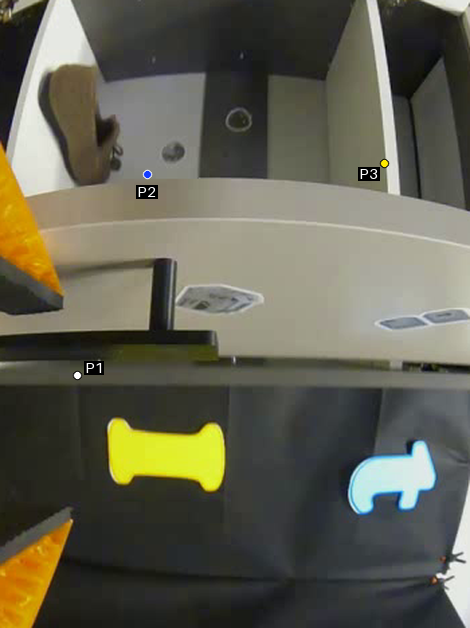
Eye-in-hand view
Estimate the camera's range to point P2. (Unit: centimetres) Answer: 66.6 cm.
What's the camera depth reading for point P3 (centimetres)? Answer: 43.4 cm.
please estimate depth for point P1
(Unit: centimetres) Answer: 38.2 cm.
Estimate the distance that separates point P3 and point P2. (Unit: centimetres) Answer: 42.0 cm.
